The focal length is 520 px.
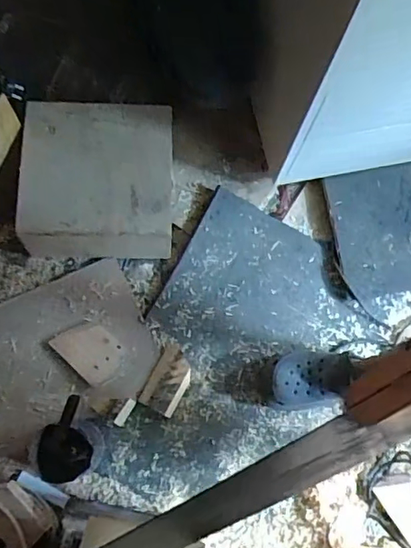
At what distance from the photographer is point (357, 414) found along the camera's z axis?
0.684ft

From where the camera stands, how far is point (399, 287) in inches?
46.85

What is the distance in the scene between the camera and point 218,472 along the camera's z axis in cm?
105.3

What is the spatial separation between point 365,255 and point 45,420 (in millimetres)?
778

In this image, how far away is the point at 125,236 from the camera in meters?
1.06

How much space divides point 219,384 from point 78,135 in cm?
61.0

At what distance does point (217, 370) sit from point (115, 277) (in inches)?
12.13

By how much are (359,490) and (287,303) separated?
1.361 feet

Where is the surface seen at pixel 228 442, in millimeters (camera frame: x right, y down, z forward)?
(48, 347, 1073)

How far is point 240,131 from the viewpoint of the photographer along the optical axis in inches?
49.17

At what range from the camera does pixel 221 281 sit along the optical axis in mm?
1163

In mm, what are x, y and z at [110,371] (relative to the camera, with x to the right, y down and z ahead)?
(-197, 202, 1085)

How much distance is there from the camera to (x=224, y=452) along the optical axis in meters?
1.07

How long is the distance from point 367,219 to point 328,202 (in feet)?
0.32

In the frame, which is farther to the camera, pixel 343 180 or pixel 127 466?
pixel 343 180

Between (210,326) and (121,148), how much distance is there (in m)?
0.43

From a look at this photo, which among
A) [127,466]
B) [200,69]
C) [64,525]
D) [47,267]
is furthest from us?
[200,69]

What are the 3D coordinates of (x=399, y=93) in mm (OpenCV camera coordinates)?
(337, -312, 919)

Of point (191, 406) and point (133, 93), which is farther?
point (133, 93)

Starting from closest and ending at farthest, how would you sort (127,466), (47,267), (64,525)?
(64,525) < (127,466) < (47,267)

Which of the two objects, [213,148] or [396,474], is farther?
[213,148]

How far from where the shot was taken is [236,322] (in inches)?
44.86

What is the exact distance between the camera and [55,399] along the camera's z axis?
1067mm
